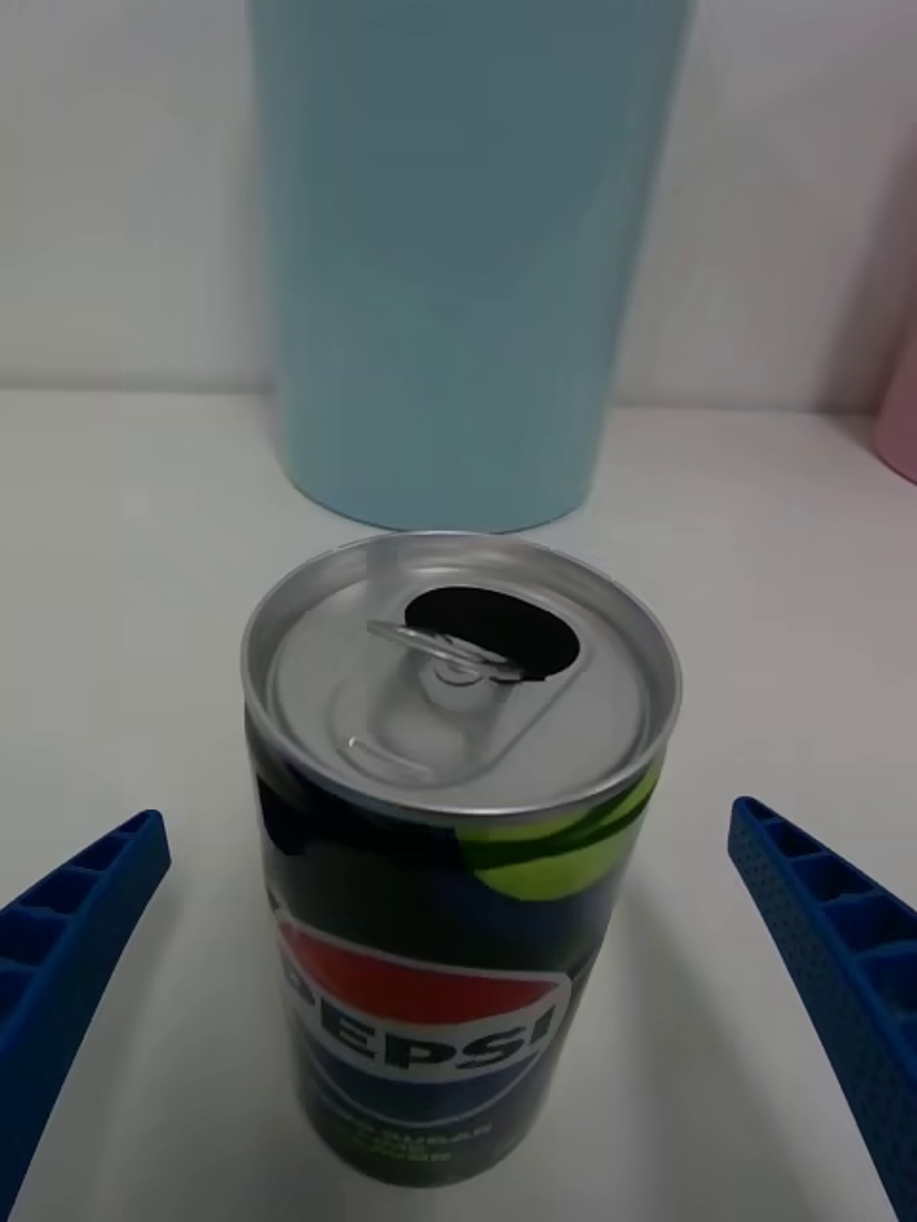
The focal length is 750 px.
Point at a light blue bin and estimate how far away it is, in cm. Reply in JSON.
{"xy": [453, 243], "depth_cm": 24.4}
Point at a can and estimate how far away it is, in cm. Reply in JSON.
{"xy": [453, 791], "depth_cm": 7.4}
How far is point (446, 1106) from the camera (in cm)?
10.8
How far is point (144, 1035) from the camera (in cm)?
14.5
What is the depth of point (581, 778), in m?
0.077
